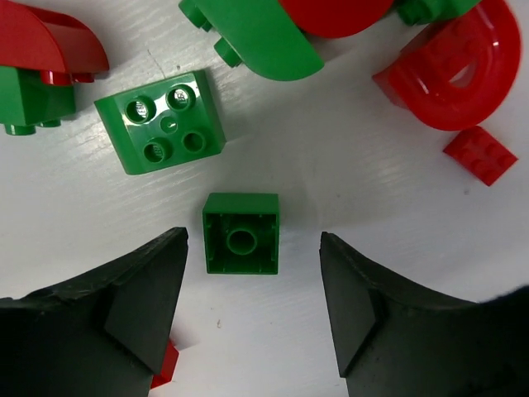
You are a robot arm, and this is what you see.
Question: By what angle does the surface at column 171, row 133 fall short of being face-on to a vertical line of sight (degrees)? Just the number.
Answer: 3

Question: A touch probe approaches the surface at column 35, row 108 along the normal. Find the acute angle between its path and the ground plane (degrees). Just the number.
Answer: 10

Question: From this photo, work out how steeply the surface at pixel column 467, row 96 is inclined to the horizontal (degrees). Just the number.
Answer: 15

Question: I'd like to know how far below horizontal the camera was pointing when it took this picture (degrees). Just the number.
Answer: 67

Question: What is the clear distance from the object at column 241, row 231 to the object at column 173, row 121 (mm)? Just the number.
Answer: 19

